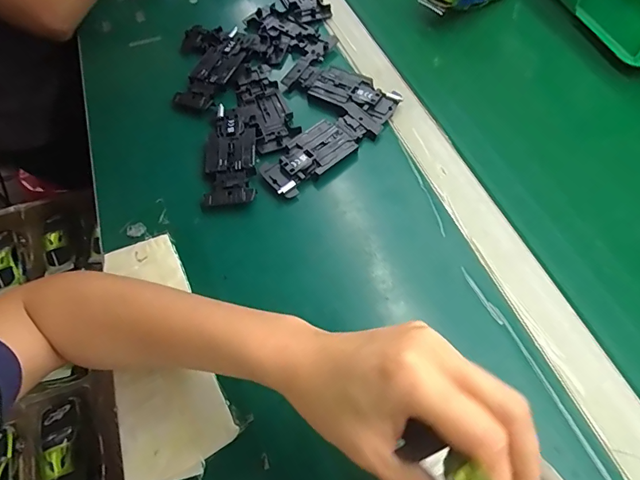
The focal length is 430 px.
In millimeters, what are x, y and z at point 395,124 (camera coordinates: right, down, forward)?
(76, -117, 441)

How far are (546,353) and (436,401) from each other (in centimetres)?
18.8

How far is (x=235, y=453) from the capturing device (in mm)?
285

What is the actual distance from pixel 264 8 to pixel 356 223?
1.061ft

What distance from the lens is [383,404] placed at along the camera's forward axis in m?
0.18

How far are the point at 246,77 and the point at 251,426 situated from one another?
0.35m

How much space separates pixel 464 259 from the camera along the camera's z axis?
1.181 ft

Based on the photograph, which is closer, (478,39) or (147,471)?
(147,471)

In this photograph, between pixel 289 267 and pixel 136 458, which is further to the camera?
pixel 289 267

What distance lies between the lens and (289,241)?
37.3 centimetres

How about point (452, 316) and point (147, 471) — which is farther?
point (452, 316)

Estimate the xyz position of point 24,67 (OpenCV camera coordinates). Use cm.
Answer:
(-41.4, -24.2, 58.4)

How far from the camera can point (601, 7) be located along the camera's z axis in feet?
1.63

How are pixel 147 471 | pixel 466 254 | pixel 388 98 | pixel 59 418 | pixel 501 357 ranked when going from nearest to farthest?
pixel 147 471 → pixel 501 357 → pixel 466 254 → pixel 388 98 → pixel 59 418

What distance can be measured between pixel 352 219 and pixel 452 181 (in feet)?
0.34

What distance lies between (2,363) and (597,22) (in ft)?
2.13

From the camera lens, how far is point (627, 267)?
1.218 feet

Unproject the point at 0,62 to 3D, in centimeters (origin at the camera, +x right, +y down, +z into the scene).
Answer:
(-43.4, -24.1, 56.4)

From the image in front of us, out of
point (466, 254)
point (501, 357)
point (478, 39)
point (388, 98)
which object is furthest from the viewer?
point (478, 39)

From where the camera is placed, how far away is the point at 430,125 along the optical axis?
0.44m

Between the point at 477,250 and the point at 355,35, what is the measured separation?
29.8cm

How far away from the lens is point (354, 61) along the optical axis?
0.49m

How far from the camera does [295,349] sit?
22.1cm
